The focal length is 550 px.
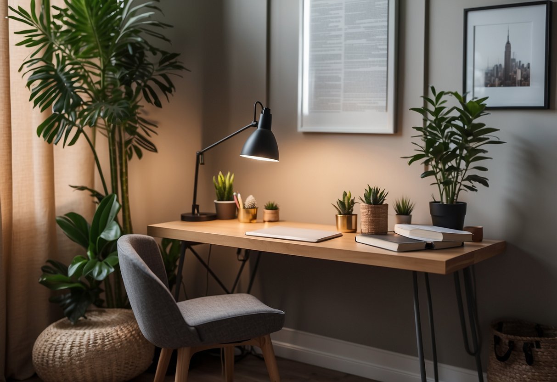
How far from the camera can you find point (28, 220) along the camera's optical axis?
2746mm

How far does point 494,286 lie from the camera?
234cm

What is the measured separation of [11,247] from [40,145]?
1.70 ft

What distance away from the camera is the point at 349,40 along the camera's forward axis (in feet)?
8.57

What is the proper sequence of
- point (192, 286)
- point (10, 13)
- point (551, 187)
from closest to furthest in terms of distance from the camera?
1. point (551, 187)
2. point (10, 13)
3. point (192, 286)

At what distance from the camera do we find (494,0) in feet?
7.43

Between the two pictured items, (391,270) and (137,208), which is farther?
(137,208)

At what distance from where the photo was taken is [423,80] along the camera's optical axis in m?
2.44

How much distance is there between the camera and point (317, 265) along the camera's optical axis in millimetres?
2805

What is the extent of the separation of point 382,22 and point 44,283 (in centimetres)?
197

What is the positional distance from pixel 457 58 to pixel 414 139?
39 centimetres

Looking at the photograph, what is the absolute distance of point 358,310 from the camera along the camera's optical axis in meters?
2.69

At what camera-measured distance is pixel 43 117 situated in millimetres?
2793

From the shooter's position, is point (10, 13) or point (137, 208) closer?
point (10, 13)

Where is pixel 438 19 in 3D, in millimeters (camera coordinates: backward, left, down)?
(-2402, -697, -747)

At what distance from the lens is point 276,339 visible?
295 cm

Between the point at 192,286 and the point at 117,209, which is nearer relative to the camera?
the point at 117,209

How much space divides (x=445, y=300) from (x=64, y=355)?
1.68 metres

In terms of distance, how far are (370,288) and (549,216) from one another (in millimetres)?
855

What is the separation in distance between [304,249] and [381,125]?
30.3 inches

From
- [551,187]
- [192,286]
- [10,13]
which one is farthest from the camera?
[192,286]

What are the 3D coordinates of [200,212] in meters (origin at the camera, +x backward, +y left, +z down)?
(-3.13, 0.44, 0.12)

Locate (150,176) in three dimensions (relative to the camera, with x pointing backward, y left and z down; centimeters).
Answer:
(-333, 77, -9)
